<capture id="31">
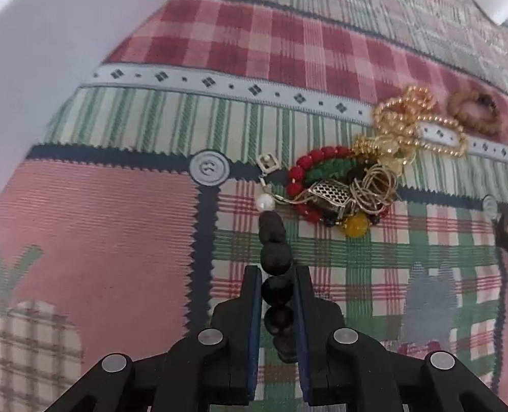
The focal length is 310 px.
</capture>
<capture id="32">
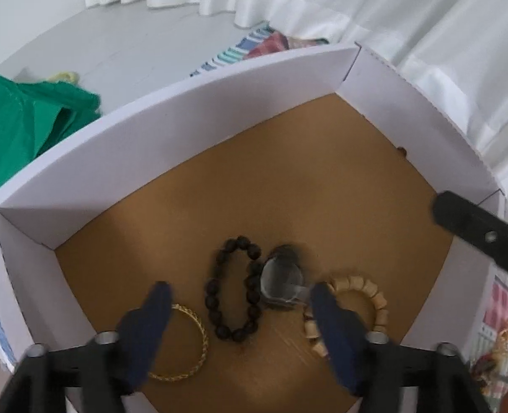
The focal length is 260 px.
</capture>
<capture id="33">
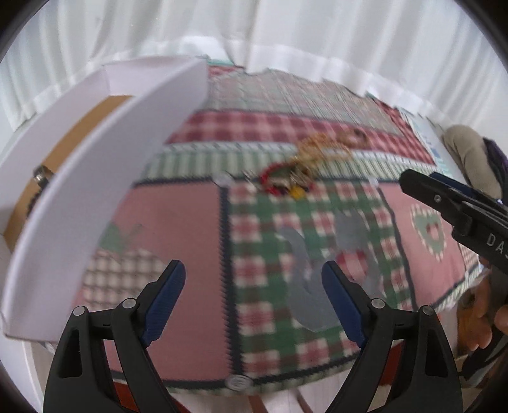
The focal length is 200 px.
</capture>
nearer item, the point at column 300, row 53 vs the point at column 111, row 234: the point at column 111, row 234
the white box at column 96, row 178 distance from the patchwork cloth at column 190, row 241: 0.125 m
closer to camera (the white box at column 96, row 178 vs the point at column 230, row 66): the white box at column 96, row 178
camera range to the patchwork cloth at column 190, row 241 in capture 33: 0.197 m
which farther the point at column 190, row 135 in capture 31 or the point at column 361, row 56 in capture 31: the point at column 361, row 56 in capture 31
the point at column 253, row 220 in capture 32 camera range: 0.241 m
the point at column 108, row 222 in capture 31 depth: 0.163 m
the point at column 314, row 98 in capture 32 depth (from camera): 0.349 m
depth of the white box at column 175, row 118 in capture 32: 0.196 m
